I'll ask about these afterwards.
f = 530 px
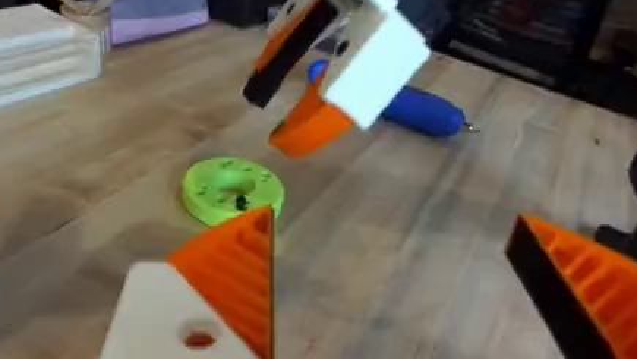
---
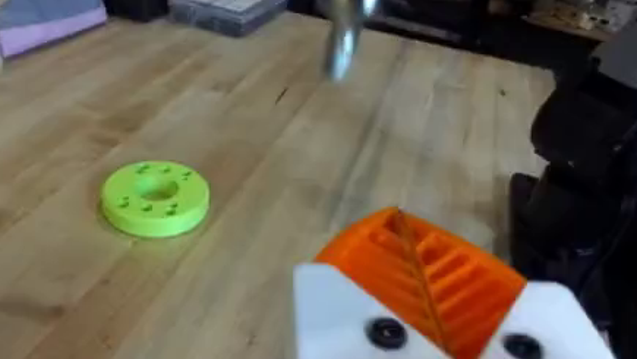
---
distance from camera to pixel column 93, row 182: 462 millimetres.
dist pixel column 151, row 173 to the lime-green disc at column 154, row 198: 23 millimetres.
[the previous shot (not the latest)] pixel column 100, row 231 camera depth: 401 millimetres.
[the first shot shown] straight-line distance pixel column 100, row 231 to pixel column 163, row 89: 265 millimetres.
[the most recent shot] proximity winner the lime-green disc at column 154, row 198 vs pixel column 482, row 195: The lime-green disc at column 154, row 198.
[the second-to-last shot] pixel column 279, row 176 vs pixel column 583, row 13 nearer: Pixel column 279, row 176.
